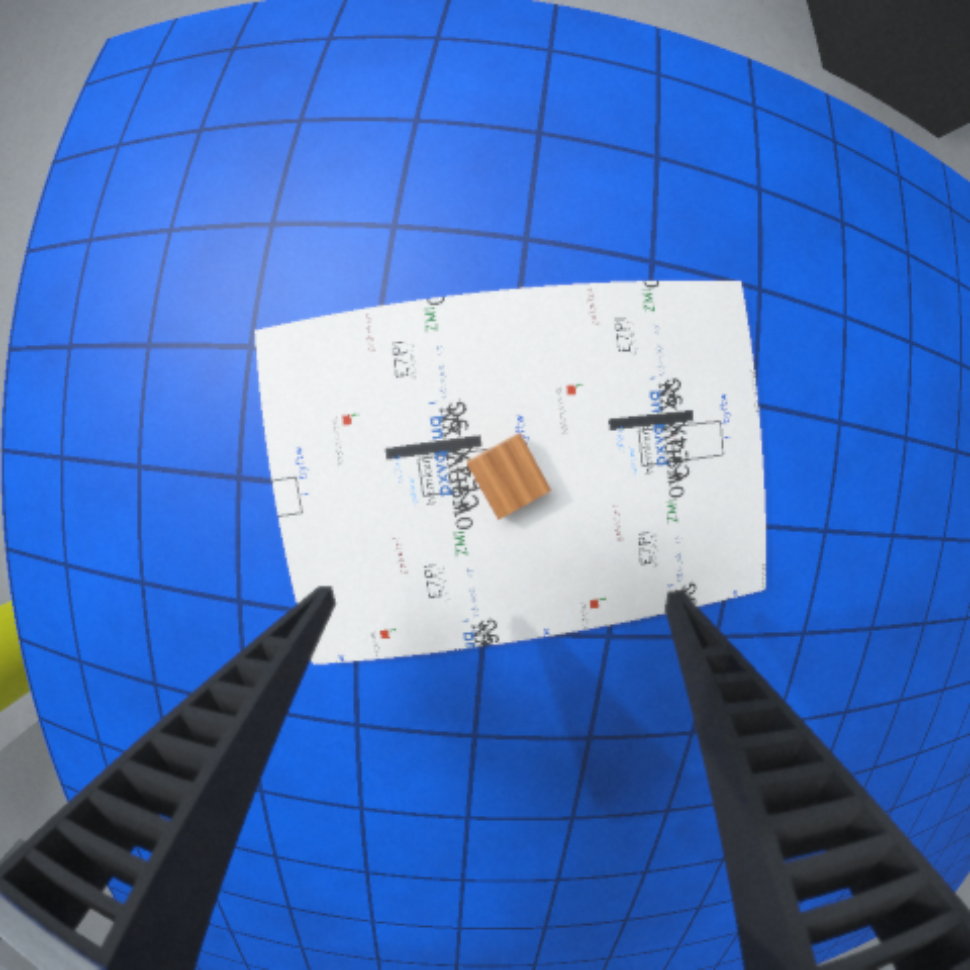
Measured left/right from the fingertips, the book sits 29 mm right.
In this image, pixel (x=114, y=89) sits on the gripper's left.
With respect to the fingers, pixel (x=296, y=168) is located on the left.
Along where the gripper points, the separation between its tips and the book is 90 mm.
